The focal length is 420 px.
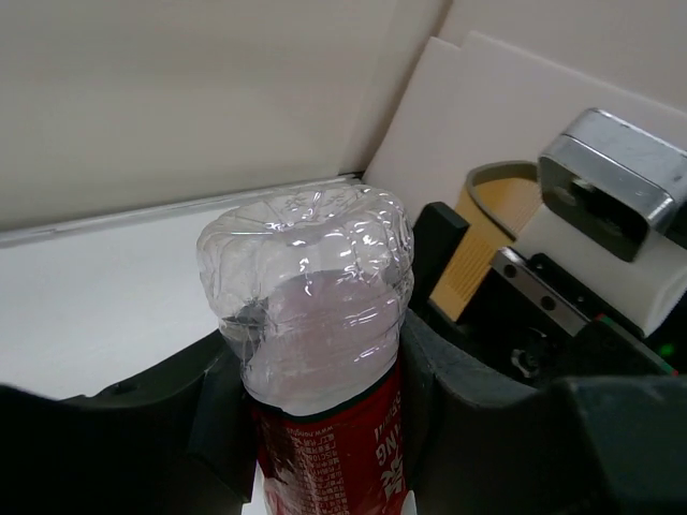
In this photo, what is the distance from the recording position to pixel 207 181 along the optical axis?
76.8 cm

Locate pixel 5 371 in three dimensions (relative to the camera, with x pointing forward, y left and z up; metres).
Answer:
(0.452, 0.370, -0.118)

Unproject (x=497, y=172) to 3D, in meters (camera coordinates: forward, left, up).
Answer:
(0.529, -0.191, 0.116)

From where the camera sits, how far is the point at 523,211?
0.603m

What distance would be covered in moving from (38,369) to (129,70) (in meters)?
0.391

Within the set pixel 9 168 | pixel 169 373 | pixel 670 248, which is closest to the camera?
pixel 169 373

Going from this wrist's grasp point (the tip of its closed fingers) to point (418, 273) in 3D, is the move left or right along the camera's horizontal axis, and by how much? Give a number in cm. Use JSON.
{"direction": "right", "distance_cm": 3.7}

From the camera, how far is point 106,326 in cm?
52.6

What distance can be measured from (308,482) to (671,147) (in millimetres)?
139

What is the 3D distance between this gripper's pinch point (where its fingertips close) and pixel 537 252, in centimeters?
9.6

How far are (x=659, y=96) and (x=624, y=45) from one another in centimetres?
9.7

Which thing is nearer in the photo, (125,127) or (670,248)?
(670,248)

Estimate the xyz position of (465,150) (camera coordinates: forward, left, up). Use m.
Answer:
(0.846, -0.240, 0.228)

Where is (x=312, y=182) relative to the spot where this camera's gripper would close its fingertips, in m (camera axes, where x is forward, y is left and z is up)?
(0.791, 0.070, 0.196)

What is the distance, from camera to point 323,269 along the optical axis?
0.289 ft

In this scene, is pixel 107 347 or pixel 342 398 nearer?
pixel 342 398

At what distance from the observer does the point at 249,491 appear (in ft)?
0.371

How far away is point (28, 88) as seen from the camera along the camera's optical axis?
0.500 metres

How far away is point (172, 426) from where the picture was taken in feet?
0.219

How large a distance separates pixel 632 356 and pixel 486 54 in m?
0.789

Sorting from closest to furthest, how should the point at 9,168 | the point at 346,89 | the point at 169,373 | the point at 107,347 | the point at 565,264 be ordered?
1. the point at 169,373
2. the point at 565,264
3. the point at 107,347
4. the point at 9,168
5. the point at 346,89

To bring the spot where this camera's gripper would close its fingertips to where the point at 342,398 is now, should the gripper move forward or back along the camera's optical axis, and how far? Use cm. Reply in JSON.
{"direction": "back", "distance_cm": 5.5}

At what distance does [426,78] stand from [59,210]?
72.0 centimetres

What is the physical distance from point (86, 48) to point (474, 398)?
0.627 m

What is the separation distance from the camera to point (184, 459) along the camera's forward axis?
71 mm

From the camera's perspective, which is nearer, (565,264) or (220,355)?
(220,355)

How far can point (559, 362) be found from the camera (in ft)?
0.542
